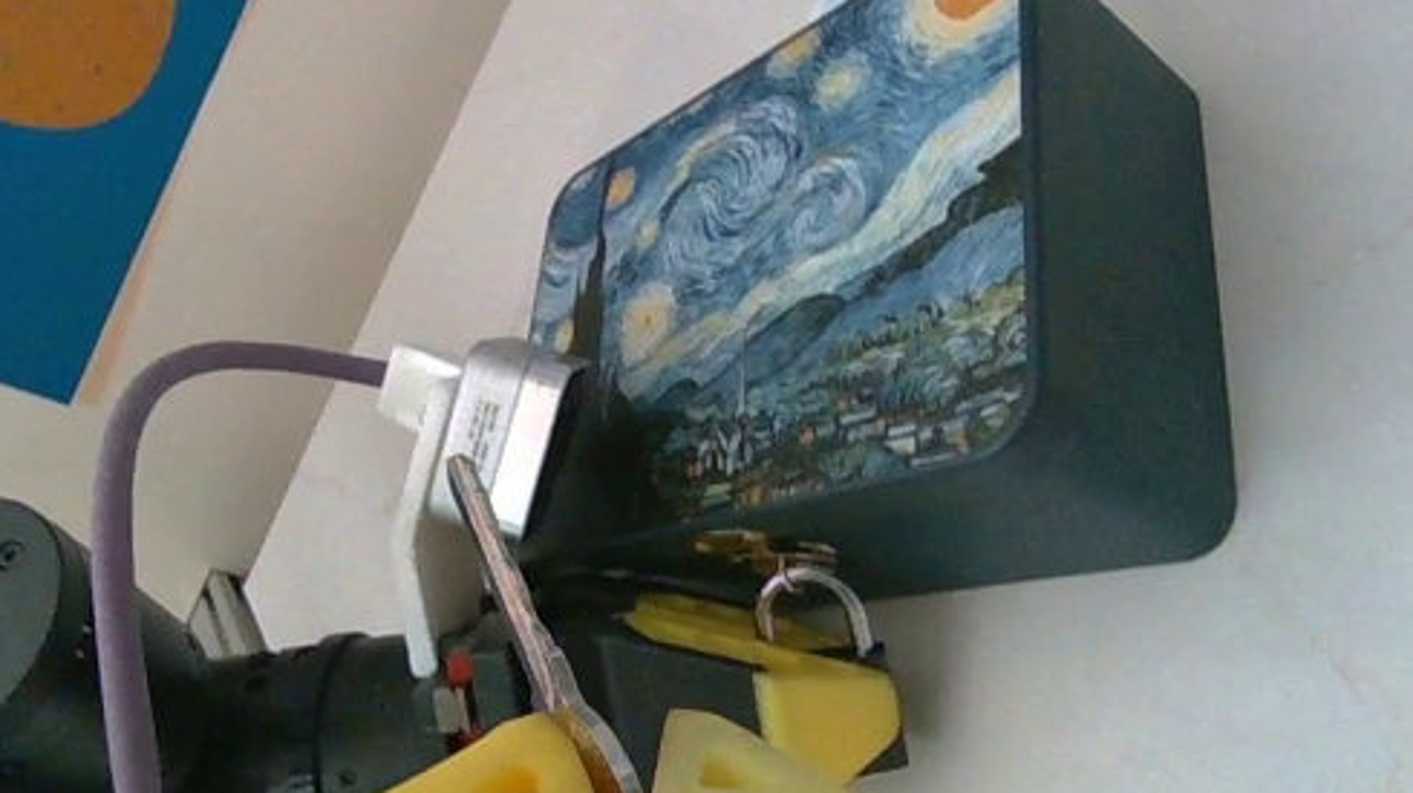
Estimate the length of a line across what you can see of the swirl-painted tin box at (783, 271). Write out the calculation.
Real size ≈ 18.0 cm
Endpoints: (538, 295), (1210, 230)
Size in pixels = √((1210 - 538)² + (295 - 230)²) = 675 px
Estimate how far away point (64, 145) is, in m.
0.657
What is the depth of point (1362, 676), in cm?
20.4
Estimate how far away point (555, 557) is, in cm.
28.5
